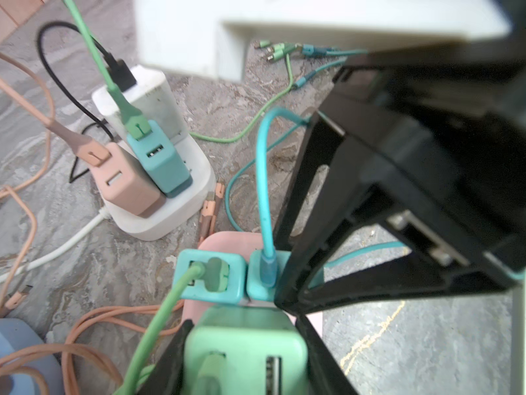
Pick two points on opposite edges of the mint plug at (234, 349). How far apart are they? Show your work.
Actual span ≈ 4.0 cm
Edge pixels: (184, 349), (307, 349)
Apparent span = 307 − 184 = 123 px
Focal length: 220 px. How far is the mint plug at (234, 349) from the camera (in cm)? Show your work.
Distance from the camera = focal length × actual span ÷ apparent span = 220 × 4.0 ÷ 123 = 7.2 cm
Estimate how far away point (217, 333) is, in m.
0.073
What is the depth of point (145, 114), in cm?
17.5
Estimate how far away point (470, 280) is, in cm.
7.2
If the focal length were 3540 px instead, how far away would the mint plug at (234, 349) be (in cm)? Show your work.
Distance from the camera = focal length × actual span ÷ apparent span = 3540 × 4.0 ÷ 123 = 115.1 cm
